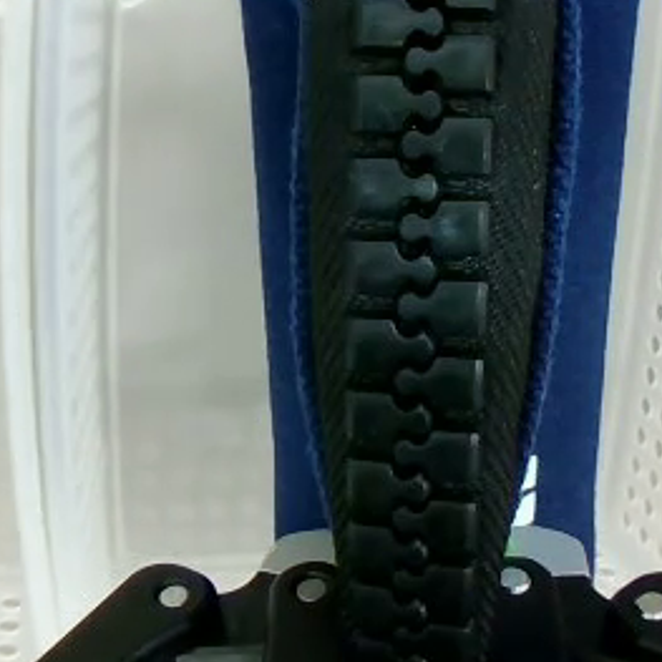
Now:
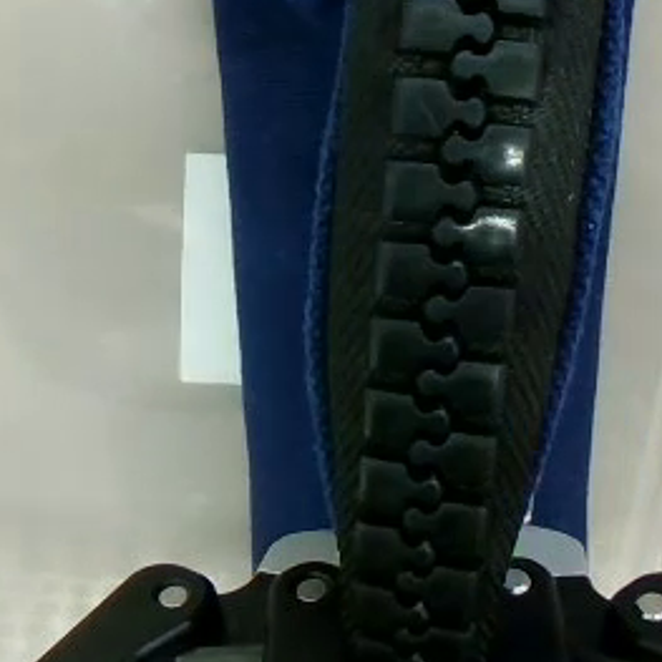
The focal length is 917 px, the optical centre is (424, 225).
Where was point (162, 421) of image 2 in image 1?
hidden
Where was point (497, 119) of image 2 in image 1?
moved
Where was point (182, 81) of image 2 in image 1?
hidden
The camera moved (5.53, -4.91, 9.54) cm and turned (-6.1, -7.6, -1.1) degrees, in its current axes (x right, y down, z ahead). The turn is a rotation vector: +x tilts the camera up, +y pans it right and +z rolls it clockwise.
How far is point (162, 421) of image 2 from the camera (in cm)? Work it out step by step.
Match in image 1: hidden, so can't triangulate
Estimated depth: about 19.1 cm
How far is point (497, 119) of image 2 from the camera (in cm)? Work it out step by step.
Match in image 1: it moved, so can't triangulate
Estimated depth: about 7.5 cm
